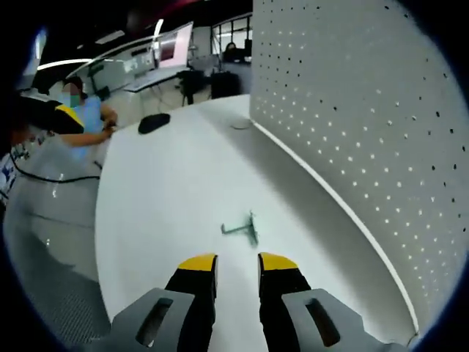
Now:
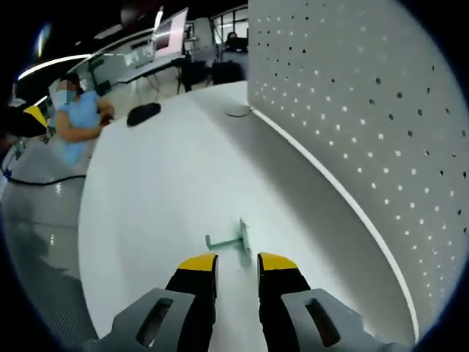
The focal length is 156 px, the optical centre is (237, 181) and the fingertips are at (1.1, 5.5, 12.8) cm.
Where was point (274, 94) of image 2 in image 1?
[273, 109]
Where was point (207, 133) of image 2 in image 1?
[215, 143]
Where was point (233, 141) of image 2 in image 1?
[237, 150]
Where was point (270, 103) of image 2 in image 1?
[269, 118]
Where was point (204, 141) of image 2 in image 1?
[213, 150]
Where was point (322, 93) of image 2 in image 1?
[315, 109]
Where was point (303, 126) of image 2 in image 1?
[297, 138]
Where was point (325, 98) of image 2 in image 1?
[320, 114]
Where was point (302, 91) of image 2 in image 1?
[299, 106]
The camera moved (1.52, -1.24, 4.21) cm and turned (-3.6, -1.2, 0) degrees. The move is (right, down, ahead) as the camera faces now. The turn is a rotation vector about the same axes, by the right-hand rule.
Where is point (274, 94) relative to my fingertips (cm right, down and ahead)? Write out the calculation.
In image 1: (273, 109)
Lens distortion: too large to triangulate
Estimated depth ≈ 22.9 cm
Right of the camera ≈ 6.3 cm
Down from the camera ≈ -14.7 cm
From the fingertips = (right, down, depth) − fingertips = (6.3, -14.7, 22.9) − (1.1, 5.5, 12.8) = (5.2, -20.2, 10.1) cm
Between the fingers? no
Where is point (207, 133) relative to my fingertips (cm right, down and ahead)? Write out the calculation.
In image 1: (215, 143)
Lens distortion: too large to triangulate
Estimated depth ≈ 26.6 cm
Right of the camera ≈ -5.4 cm
Down from the camera ≈ -8.7 cm
From the fingertips = (right, down, depth) − fingertips = (-5.4, -8.7, 26.6) − (1.1, 5.5, 12.8) = (-6.5, -14.2, 13.8) cm
Between the fingers? no
